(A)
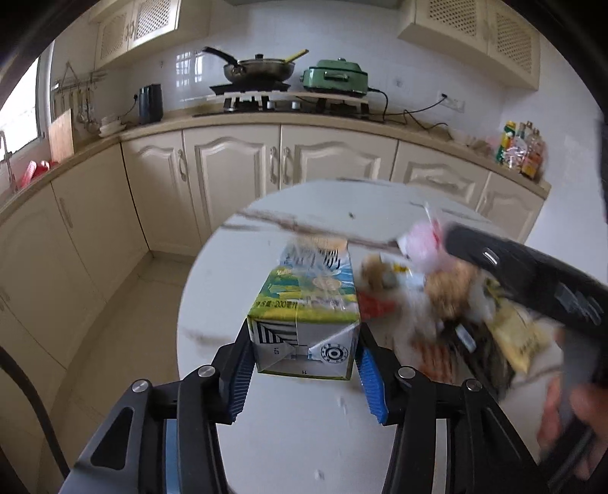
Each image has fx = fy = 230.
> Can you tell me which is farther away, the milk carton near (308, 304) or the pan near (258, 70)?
The pan
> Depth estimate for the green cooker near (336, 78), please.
Around 69.8 cm
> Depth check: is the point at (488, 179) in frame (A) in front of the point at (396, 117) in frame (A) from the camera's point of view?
Yes
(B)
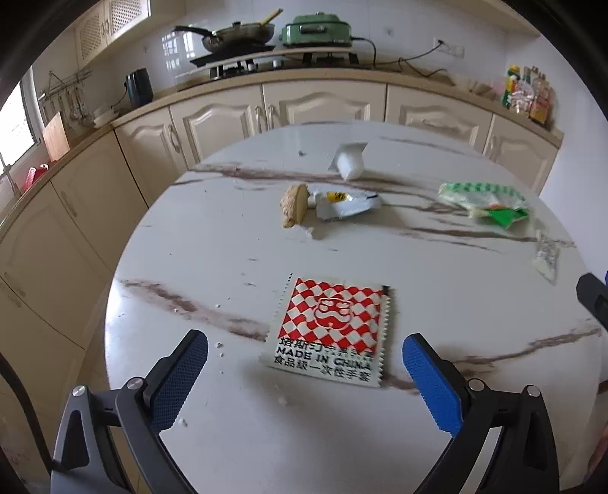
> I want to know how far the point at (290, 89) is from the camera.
Around 68.6 cm
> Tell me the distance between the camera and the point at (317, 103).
Around 71.8 cm
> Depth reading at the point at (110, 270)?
Around 96.1 cm
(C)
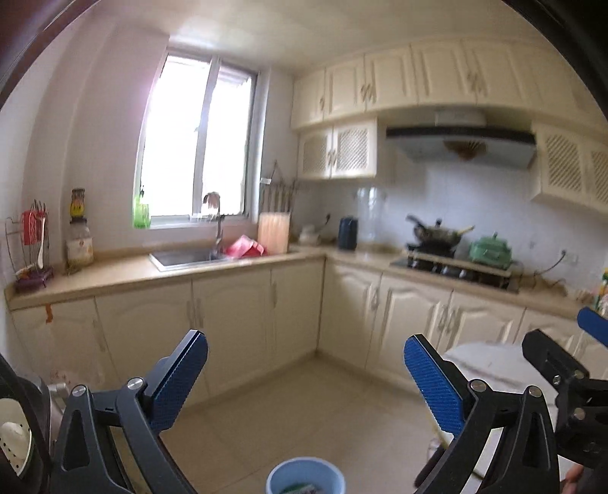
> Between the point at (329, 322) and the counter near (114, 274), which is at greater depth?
The point at (329, 322)
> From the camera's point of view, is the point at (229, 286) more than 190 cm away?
No
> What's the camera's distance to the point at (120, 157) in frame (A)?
Around 84.7 cm
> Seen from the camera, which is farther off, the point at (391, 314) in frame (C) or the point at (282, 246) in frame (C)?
The point at (282, 246) in frame (C)
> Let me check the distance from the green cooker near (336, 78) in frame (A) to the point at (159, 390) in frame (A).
Around 98.2 cm
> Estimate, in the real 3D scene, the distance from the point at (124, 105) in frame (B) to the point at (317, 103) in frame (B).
Around 126.1 cm
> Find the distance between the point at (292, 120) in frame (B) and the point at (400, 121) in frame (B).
Around 39.0 cm
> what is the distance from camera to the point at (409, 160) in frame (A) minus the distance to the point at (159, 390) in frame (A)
Around 70.5 cm
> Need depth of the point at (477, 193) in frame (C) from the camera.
Around 137.7 cm
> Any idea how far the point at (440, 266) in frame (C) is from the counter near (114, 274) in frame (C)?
Around 169.7 cm
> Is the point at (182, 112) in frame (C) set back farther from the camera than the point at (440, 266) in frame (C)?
Yes
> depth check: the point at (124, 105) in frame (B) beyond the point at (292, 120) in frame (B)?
Yes
